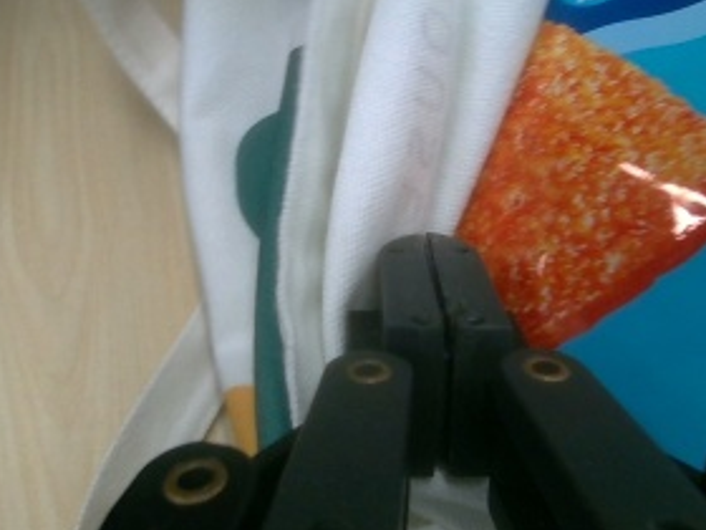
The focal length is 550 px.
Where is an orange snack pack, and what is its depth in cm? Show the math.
Pixel: (616, 182)
Edge pixels: (492, 151), (680, 264)
Span in the image = sqrt((680 - 492)^2 + (264 - 151)^2) = 219 px
Real span: about 3.7 cm
Distance = focal length * real span / span in the image = 550 * 3.7 / 219 = 9.3 cm
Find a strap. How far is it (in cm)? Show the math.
Pixel: (137, 34)
Edge pixels: (106, 43), (156, 14)
Span in the image = sqrt((156 - 106)^2 + (43 - 14)^2) = 58 px
Real span: about 2.5 cm
Distance = focal length * real span / span in the image = 550 * 2.5 / 58 = 23.7 cm
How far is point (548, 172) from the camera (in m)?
0.110
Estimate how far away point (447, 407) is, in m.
0.078
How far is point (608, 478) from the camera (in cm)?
5.1
